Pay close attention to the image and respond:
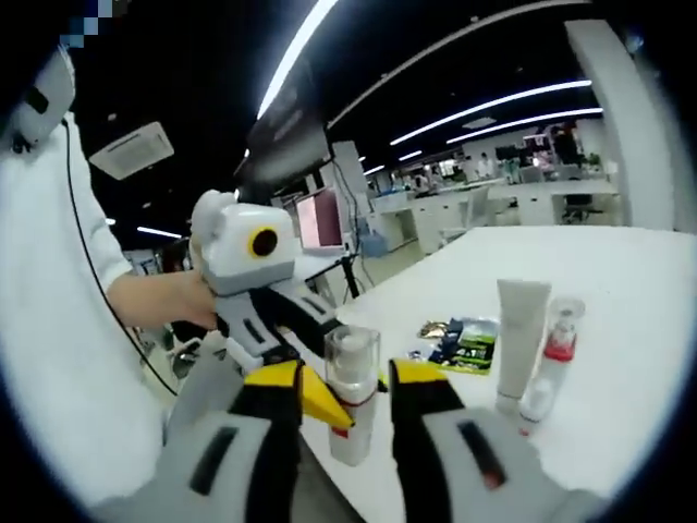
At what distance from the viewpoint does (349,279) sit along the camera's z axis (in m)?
0.986

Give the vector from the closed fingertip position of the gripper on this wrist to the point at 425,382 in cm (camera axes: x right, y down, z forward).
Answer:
(2.2, -0.3, -4.5)

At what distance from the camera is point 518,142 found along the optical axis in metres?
3.673

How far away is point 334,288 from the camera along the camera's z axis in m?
2.273

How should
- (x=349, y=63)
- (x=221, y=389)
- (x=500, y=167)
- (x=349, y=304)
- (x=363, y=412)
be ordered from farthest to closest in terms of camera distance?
(x=500, y=167) → (x=349, y=63) → (x=349, y=304) → (x=221, y=389) → (x=363, y=412)

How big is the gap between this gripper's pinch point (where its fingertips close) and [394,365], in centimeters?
2.8

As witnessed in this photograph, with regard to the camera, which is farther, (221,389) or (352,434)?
(221,389)

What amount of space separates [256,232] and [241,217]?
0.016m

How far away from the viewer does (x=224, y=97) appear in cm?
186.9

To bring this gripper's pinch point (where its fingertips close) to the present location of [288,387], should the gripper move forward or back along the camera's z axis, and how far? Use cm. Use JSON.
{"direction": "back", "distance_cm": 5.0}

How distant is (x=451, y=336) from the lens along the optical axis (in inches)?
15.53

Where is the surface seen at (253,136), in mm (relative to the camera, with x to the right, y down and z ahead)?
(-428, -570, 880)

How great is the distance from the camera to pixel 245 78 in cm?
171.2

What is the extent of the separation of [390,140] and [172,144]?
15.901 feet

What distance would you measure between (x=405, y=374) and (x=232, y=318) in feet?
0.405

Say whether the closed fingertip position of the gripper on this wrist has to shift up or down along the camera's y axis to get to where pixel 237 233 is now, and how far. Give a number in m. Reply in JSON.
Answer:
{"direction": "up", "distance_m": 0.074}

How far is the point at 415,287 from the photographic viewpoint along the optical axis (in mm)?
680

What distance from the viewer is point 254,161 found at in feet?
3.104

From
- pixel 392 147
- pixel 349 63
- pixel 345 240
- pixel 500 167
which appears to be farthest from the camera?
pixel 392 147

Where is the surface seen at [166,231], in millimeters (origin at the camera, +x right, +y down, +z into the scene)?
(-4293, -685, 4173)

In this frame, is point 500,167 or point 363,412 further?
point 500,167

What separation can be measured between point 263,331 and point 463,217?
2665 mm

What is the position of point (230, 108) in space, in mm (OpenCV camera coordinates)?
(-1452, -1905, 2123)

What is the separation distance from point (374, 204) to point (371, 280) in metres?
1.592

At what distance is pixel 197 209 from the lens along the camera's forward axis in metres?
0.152

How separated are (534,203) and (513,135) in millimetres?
3878

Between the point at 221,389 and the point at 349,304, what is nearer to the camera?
the point at 221,389
